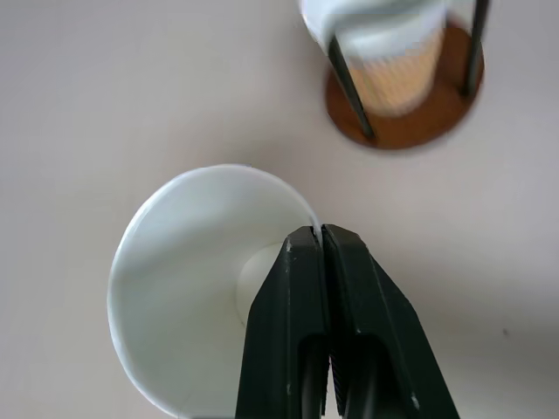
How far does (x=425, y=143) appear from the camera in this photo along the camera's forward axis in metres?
0.229

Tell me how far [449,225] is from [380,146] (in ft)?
0.225

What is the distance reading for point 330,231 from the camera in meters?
0.087

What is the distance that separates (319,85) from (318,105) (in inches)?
0.64

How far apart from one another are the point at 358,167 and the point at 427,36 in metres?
0.096

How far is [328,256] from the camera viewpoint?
3.14 inches

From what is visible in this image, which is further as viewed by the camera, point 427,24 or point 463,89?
point 463,89

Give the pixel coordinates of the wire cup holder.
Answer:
[410, 108]

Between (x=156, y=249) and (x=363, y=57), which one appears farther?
(x=363, y=57)

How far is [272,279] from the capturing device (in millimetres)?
70

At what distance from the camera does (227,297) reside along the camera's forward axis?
0.511 feet

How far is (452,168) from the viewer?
0.222 metres

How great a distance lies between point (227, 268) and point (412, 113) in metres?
0.161

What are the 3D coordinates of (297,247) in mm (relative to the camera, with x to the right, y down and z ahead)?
(4, 8, 75)

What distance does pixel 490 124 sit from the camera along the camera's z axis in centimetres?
21.6

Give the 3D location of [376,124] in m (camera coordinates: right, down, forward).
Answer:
(0.066, -0.059, 0.237)

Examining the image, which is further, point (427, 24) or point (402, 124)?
point (402, 124)

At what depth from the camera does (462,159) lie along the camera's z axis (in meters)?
0.220
